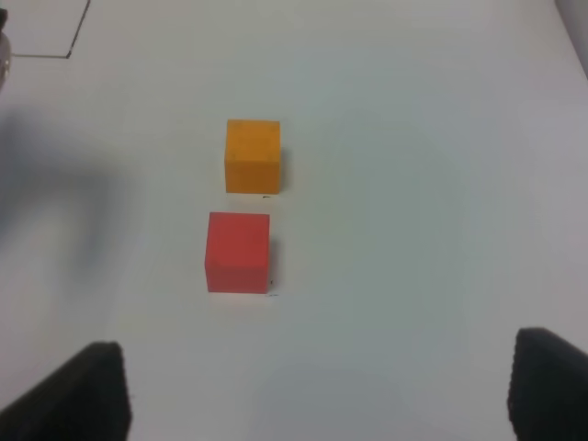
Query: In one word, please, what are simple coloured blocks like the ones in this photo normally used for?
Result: Stacking
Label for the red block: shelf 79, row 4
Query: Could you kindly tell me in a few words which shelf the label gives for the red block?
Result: Shelf 79
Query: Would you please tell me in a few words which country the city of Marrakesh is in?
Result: It is in Morocco
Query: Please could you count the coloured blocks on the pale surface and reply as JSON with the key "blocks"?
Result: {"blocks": 2}
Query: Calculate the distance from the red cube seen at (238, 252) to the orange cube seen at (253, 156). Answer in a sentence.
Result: The distance from the red cube seen at (238, 252) to the orange cube seen at (253, 156) is 84 mm.
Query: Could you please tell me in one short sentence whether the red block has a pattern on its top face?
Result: No, the top face of the red block is plain.
